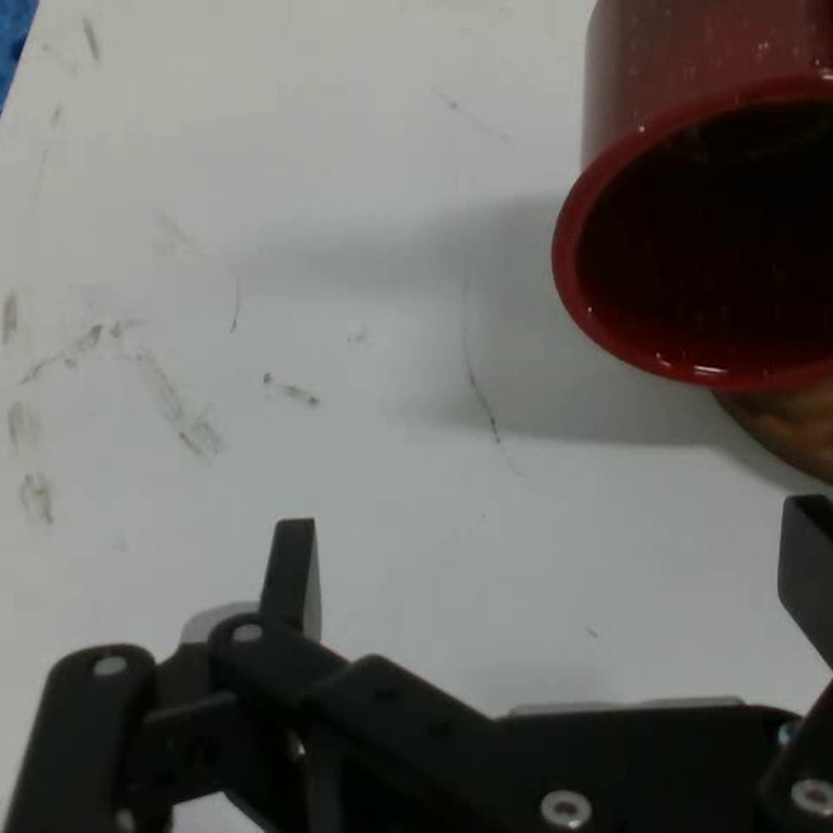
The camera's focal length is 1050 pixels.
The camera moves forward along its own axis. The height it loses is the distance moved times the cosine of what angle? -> 33°.
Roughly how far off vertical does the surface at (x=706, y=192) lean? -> 83°.
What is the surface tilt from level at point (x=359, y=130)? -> 0°.
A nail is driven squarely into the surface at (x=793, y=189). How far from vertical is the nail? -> 22°.
